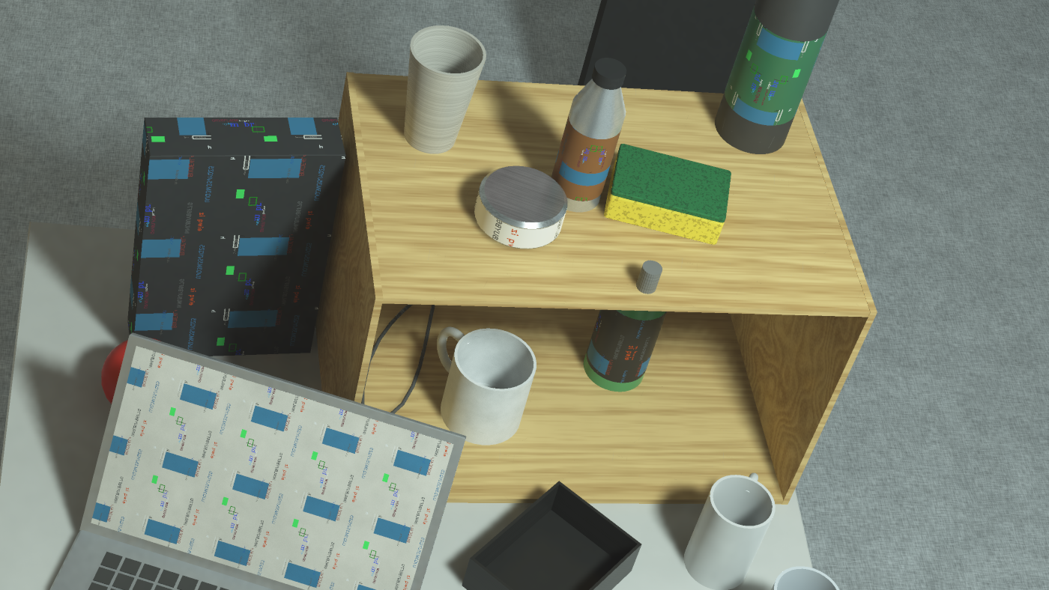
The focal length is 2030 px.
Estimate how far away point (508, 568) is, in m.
2.029
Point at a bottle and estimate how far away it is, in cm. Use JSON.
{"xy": [591, 136], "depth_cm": 189.6}
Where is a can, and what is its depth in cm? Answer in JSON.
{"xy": [520, 207], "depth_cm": 190.2}
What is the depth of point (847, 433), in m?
3.180
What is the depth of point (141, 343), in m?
1.904
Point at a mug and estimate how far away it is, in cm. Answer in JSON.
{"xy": [729, 531], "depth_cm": 200.0}
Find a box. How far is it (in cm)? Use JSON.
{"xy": [234, 231], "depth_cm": 201.8}
